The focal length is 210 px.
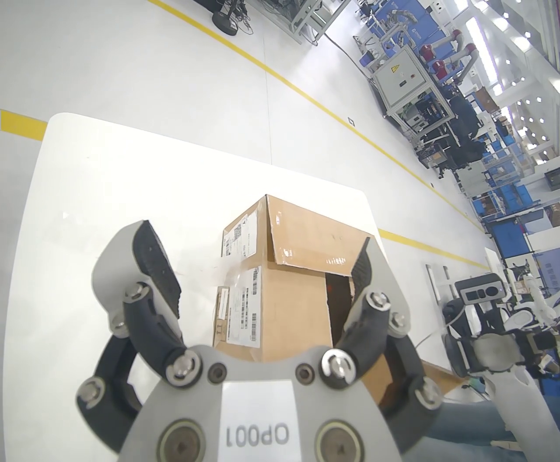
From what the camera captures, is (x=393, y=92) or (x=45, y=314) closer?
(x=45, y=314)

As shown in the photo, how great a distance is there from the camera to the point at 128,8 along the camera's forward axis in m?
1.306

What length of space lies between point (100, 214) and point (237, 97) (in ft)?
5.435

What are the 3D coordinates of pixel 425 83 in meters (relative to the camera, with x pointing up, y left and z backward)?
(2.426, -2.703, -3.326)

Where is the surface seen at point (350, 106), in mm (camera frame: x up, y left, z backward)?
(1792, -1258, -3058)

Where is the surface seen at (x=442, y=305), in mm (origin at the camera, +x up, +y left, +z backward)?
(-986, -2226, -2521)

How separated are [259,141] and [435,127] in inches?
169.96

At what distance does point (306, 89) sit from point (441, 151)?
3.825 meters

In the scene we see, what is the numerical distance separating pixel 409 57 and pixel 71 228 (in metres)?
5.345

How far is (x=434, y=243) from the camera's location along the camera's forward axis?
311.5 centimetres

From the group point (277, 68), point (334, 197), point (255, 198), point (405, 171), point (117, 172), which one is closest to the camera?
point (117, 172)

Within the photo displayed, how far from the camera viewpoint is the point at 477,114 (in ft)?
14.014

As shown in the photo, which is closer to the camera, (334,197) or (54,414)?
(54,414)

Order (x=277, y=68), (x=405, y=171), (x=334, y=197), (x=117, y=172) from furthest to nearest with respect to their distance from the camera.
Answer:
(x=405, y=171)
(x=277, y=68)
(x=334, y=197)
(x=117, y=172)

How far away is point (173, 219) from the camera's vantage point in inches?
15.73

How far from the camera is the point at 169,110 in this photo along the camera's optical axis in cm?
122.4

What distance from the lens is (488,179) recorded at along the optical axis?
17.774 feet

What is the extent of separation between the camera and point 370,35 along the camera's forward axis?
485.8cm

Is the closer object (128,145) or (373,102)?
(128,145)

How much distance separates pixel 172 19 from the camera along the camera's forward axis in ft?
4.988

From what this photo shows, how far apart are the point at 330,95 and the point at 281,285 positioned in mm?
3241

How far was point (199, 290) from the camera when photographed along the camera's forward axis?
14.98 inches

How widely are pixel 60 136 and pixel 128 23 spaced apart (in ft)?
5.302
